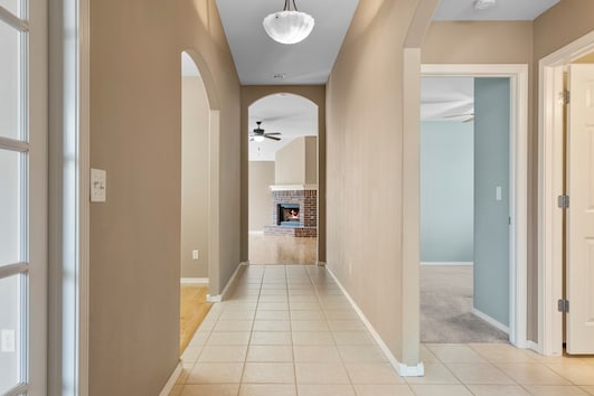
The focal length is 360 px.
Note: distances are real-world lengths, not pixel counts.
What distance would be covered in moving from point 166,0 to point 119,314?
166 cm

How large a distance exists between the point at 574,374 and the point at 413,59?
232 centimetres

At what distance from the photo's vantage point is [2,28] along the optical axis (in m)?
0.92

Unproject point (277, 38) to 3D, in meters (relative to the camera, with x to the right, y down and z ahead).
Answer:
(-0.14, -1.19, 2.68)

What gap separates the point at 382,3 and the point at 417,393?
267 cm

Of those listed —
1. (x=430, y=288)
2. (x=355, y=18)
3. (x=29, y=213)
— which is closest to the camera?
(x=29, y=213)

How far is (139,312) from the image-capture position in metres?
1.66

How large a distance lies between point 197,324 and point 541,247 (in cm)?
286

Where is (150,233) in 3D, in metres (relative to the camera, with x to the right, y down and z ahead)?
(-0.74, 0.18, 1.80)

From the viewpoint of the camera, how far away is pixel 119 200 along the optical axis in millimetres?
1423

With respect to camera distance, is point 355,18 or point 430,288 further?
point 430,288

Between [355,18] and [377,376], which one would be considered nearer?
[377,376]

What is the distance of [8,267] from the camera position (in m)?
0.94

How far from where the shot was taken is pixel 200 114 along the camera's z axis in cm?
505

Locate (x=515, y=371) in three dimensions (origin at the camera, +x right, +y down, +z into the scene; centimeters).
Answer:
(145, 116, 250)

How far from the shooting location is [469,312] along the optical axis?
12.3ft

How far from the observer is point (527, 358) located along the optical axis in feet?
8.94

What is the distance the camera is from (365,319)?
329 cm

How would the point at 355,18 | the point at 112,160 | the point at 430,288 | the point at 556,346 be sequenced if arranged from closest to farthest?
1. the point at 112,160
2. the point at 556,346
3. the point at 355,18
4. the point at 430,288

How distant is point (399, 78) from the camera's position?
2.38m

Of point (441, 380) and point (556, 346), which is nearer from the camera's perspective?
point (441, 380)

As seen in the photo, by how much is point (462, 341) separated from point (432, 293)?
152 centimetres

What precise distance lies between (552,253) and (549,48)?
5.04 ft
